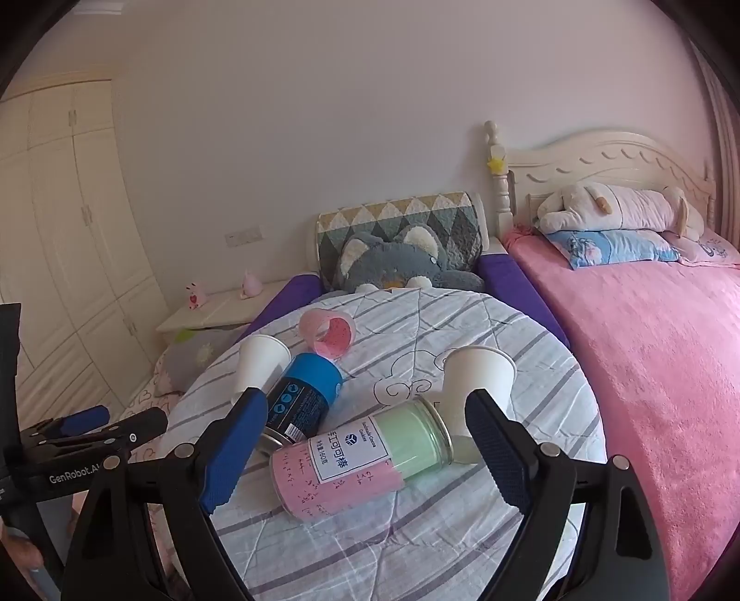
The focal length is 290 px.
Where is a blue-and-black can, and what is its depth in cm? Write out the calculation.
Pixel: (301, 397)
Edge pixels: (269, 392), (322, 420)
Apparent size = √((322 - 269)² + (420 - 392)²) = 60 px
Actual size ≈ 5.8 cm
Depth = focal length · actual size / apparent size = 290 · 5.8 / 60 = 28.0 cm
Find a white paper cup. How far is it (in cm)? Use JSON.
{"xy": [471, 368], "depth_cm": 22.3}
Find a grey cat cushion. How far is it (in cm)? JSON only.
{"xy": [415, 261], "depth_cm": 94.9}
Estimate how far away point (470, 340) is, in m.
0.352
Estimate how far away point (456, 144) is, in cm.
98.9
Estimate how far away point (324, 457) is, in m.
0.182
